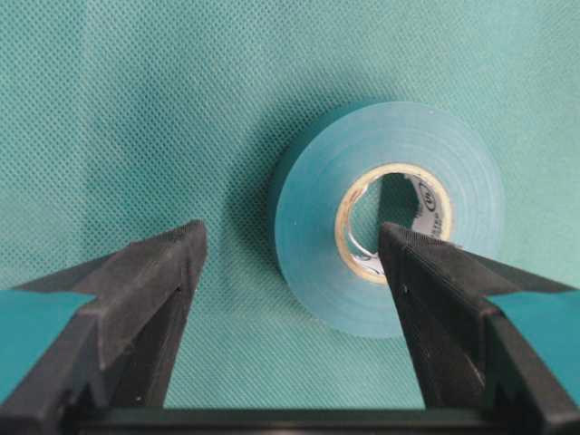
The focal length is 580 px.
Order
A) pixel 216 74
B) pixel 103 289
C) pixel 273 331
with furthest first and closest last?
pixel 273 331 → pixel 216 74 → pixel 103 289

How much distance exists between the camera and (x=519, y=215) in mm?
201

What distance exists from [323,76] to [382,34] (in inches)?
0.88

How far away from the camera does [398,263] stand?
144mm

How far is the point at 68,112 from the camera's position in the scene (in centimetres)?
16.2

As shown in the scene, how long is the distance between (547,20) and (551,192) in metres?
0.06

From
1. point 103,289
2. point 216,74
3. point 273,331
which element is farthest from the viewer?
point 273,331

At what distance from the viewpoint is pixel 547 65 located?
7.52 inches

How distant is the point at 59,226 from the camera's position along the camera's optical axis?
168 mm

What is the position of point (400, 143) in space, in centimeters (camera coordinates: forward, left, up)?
(16.9, -3.5, 2.1)

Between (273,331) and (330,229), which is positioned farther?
(273,331)

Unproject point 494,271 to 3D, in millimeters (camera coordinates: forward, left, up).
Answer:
(114, -43, -11)

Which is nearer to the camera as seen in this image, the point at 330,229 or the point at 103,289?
the point at 103,289

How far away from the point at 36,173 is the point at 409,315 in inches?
4.32

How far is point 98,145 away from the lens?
0.543 feet

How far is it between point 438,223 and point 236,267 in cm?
6.5

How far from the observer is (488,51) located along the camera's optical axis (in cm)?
18.5

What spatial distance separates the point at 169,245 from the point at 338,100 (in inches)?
2.83

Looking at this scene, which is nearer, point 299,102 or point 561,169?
point 299,102

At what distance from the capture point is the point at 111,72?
0.16 m

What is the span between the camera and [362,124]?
166 millimetres

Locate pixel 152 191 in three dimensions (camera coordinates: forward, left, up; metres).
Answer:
(0.173, 0.038, 0.007)
